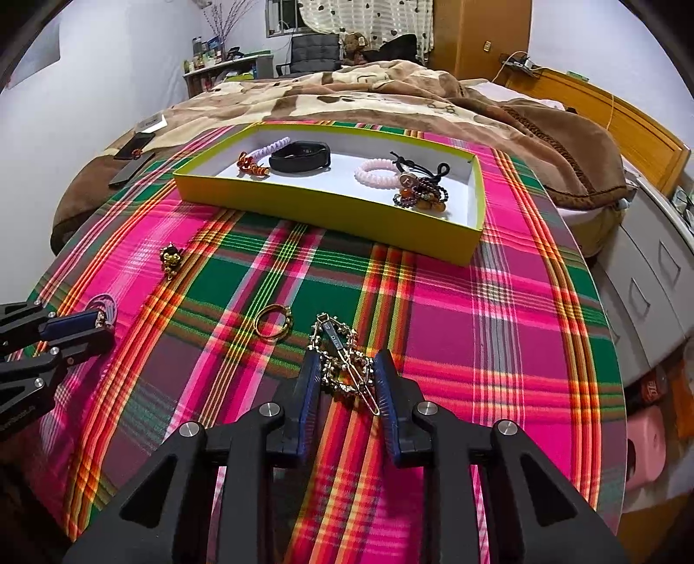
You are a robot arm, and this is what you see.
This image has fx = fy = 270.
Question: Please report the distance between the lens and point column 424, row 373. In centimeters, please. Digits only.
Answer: 12.7

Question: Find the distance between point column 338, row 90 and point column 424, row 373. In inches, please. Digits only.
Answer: 43.8

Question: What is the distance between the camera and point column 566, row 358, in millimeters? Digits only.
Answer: 126

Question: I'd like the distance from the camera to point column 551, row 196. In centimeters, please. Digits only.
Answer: 45.0

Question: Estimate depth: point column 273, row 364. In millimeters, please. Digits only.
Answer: 129

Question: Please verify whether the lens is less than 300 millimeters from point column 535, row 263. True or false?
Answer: True

